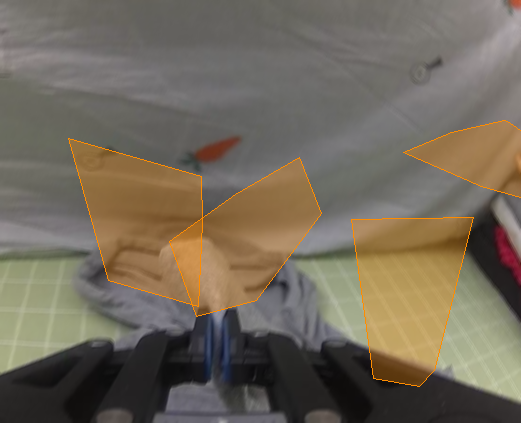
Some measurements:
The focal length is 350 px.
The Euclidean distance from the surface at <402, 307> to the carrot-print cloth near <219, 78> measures 38 centimetres.
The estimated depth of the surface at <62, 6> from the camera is 24 centimetres.
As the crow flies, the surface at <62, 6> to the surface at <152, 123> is 16 centimetres.
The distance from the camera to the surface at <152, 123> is 35 centimetres.
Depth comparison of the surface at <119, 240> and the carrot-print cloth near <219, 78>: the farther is the surface at <119, 240>.
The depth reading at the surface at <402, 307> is 46 centimetres.
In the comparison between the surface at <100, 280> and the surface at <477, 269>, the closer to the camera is the surface at <100, 280>.
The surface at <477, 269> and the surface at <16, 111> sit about 77 centimetres from each other.
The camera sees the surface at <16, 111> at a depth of 30 centimetres.
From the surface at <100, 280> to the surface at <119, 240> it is 6 centimetres.
